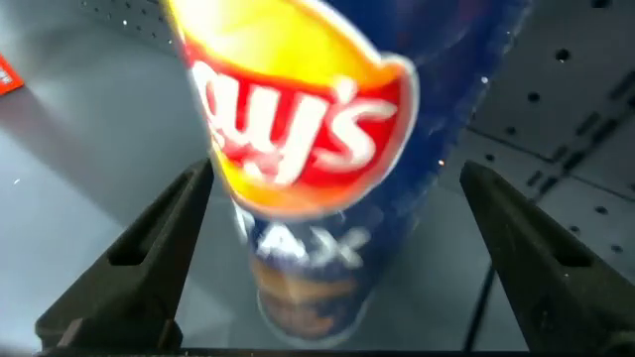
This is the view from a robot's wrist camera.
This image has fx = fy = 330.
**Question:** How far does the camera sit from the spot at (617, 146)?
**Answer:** Depth: 16.9 centimeters.

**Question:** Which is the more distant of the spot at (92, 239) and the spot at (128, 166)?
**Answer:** The spot at (128, 166), by depth.

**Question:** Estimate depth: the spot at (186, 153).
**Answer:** It's 28.4 centimeters away.

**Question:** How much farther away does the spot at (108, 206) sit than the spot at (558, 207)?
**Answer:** The spot at (108, 206) is 3.5 centimeters farther back.

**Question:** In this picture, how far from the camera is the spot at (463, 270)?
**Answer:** The camera is 21.5 centimeters from the spot at (463, 270).

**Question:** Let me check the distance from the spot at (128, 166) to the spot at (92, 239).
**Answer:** About 7.1 centimeters.

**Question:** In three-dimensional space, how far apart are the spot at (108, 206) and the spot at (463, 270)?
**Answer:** Roughly 26.3 centimeters in a straight line.

